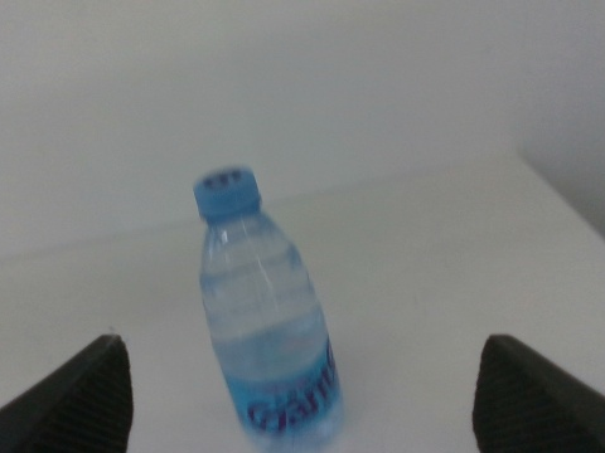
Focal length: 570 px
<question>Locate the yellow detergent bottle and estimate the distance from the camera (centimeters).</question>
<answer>No yellow detergent bottle in view</answer>
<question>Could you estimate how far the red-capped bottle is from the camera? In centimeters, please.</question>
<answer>Red-capped bottle not found</answer>
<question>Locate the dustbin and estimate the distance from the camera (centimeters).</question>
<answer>Can't see any dustbin</answer>
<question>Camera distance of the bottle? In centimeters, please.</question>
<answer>29.1 centimetres</answer>
